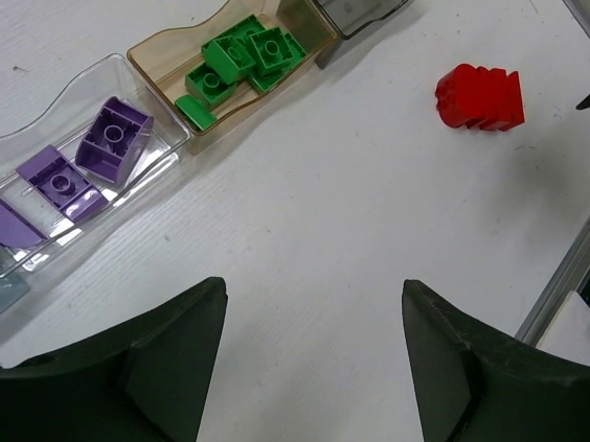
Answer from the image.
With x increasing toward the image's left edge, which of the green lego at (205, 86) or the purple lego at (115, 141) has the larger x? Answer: the purple lego
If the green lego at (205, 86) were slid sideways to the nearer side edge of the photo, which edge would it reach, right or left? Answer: left
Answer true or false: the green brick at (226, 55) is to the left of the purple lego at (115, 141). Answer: false
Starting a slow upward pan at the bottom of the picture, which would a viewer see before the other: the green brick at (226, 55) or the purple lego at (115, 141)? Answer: the purple lego
